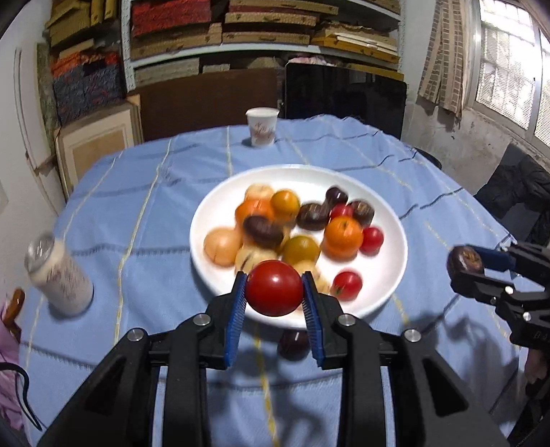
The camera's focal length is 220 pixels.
1. farther from camera: point 333,321 than the blue tablecloth at 132,238?
No.
2. In terms of depth, which comes first from the camera: the red tomato at 274,288 or point 201,172?
The red tomato at 274,288.
3. Quick one: depth of point 204,41? Give it in millimeters.
865 mm.
4. Tell me the distance from the camera to point 362,81. Give it in millimeters.
1163 mm.
5. Find the real distance, not the image one, between the red tomato at 274,288 and point 164,362. Give it in millimeters.
60 mm.
6. Tell me how far into the scene point 164,362 sits, measured from the camera. Give it in millimeters.
63 mm.
7. Check whether the distance from the camera to point 301,50 exceeds 800 mm.
Yes.
